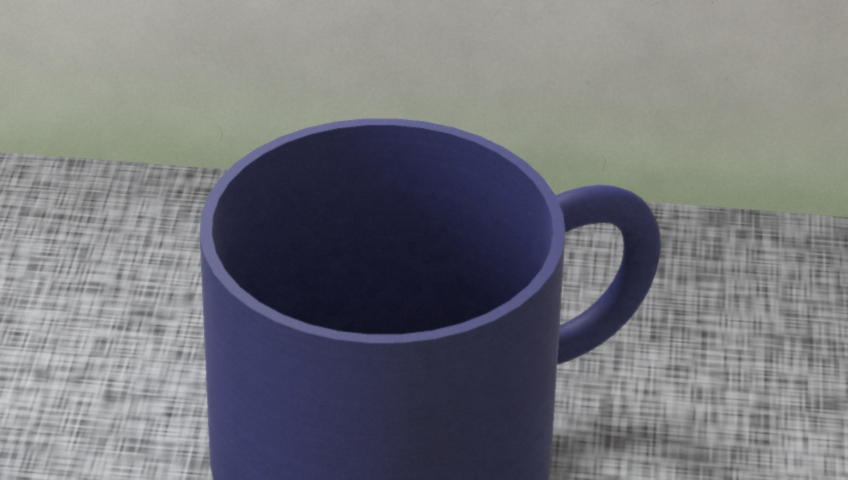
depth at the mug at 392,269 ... 28 in
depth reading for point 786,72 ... 32 in
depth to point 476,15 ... 32 in
